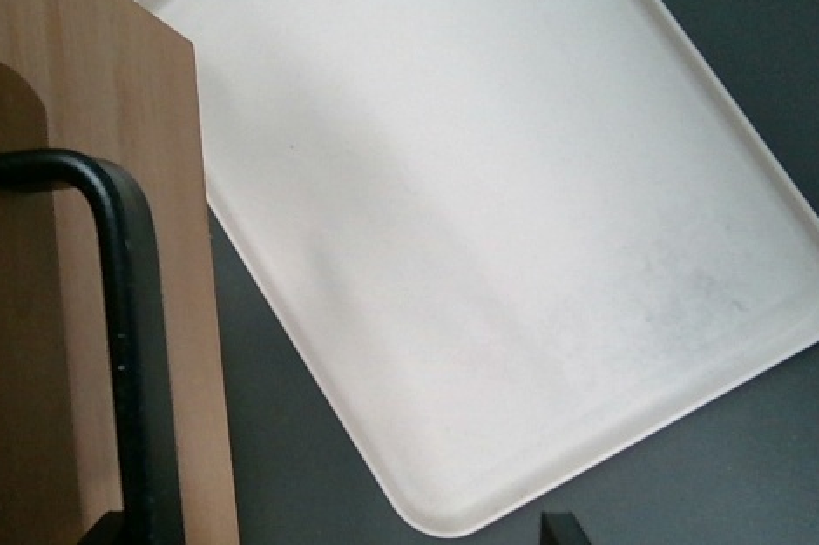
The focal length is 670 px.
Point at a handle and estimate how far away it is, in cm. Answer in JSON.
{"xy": [39, 171], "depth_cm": 14.4}
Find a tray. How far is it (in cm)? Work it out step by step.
Position in the image: (521, 237)
Endpoints: (258, 281), (677, 28)
Size in pixels = √((677 − 258)² + (281 − 28)²) = 489 px
Physical size ≈ 27.0 cm
Depth = focal length × physical size / size in pixels = 670 × 27.0 / 489 = 37.0 cm
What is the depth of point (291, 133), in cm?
40.2
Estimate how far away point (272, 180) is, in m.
0.41
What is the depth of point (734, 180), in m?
0.34
